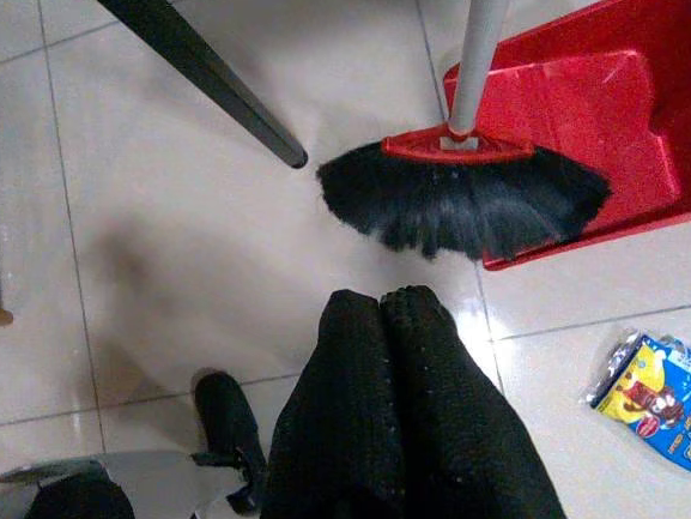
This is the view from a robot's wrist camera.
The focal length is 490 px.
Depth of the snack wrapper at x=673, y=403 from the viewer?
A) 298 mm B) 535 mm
B) 535 mm

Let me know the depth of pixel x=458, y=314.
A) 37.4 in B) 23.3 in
B) 23.3 in

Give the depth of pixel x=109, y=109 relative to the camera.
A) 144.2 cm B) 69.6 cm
B) 69.6 cm

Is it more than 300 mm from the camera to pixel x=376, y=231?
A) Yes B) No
A) Yes

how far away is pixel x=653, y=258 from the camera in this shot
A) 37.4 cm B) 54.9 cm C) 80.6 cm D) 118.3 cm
B) 54.9 cm

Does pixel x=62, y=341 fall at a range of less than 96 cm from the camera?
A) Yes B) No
A) Yes

